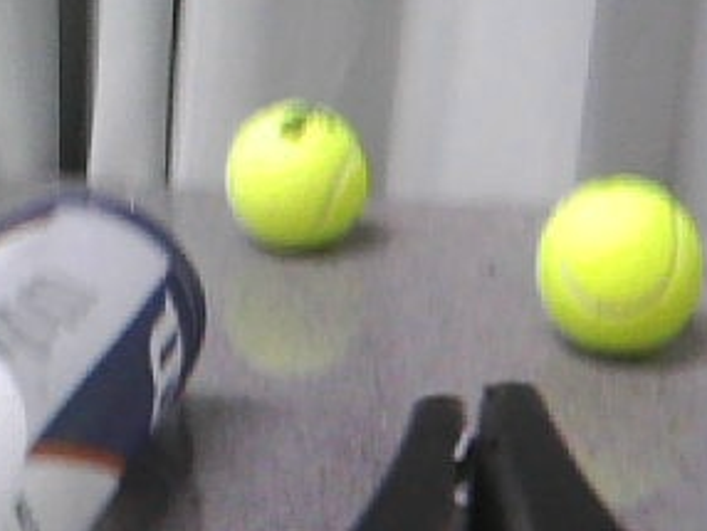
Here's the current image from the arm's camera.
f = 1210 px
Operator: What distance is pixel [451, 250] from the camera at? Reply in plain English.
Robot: Estimated at 605 millimetres.
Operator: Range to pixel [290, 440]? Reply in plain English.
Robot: That's 414 millimetres.
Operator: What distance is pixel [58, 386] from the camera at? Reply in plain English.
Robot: It's about 309 millimetres away.
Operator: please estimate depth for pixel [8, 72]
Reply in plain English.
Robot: The depth is 684 millimetres.
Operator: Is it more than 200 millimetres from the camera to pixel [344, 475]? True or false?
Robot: true
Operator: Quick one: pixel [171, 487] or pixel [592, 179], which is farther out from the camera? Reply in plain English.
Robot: I think pixel [592, 179].
